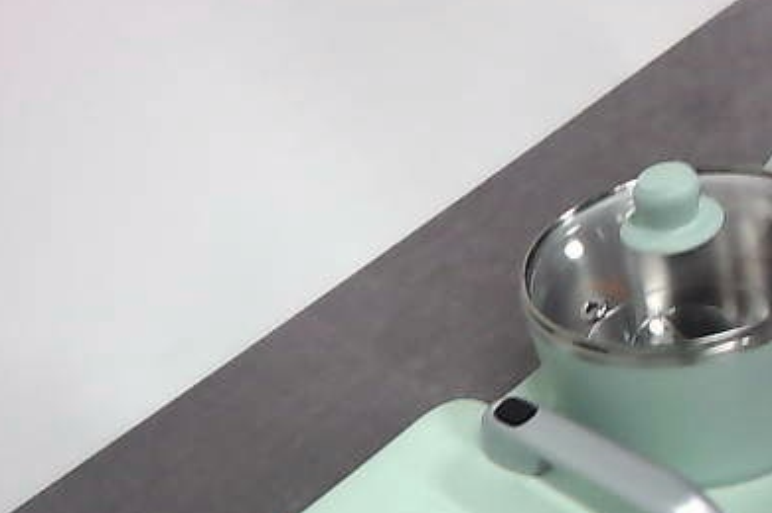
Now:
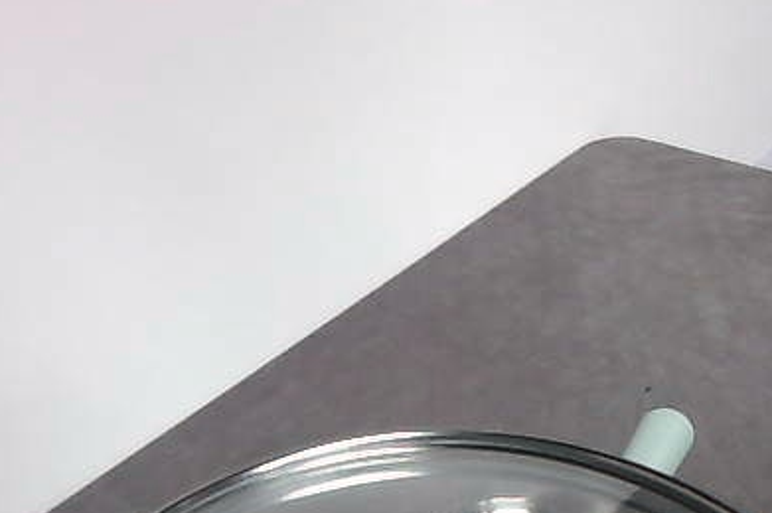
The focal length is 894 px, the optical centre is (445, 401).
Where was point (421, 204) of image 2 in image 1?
[576, 57]
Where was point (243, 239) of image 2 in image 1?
[412, 90]
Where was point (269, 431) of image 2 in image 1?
[444, 258]
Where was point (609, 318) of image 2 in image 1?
[764, 130]
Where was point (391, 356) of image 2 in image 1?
[552, 190]
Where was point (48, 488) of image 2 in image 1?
[265, 313]
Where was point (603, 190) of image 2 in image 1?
[761, 28]
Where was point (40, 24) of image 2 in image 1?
out of view
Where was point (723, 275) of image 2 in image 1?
out of view
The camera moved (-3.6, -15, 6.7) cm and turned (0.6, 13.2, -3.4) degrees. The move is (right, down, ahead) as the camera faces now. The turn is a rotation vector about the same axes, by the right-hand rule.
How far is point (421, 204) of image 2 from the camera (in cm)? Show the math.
Match in image 1: (576, 57)
Lens distortion: small
Corrected for the turn = (576, 57) rotated by (-0.6, -13.2, 3.4) degrees = (389, 73)
Parallax in y = 73 - 204 = -131 px
Pixels from centre = 73 - 401 = -328 px
Depth = (focal length * move down - pixels from centre * move ahead) / parallax = (894 * (-15) - (-328) * 6.7) / (-131) = (-13410 - (-2197.6)) / (-131) = -11212.4 / (-131) = 85.6 cm
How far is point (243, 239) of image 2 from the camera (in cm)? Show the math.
Match in image 1: (412, 90)
Lens distortion: small
Corrected for the turn = (412, 90) rotated by (-0.6, -13.2, 3.4) degrees = (220, 83)
Parallax in y = 83 - 239 = -156 px
Pixels from centre = 83 - 401 = -318 px
Depth = (focal length * move down - pixels from centre * move ahead) / parallax = (894 * (-15) - (-318) * 6.7) / (-156) = (-13410 - (-2130.6)) / (-156) = -11279.4 / (-156) = 72.3 cm
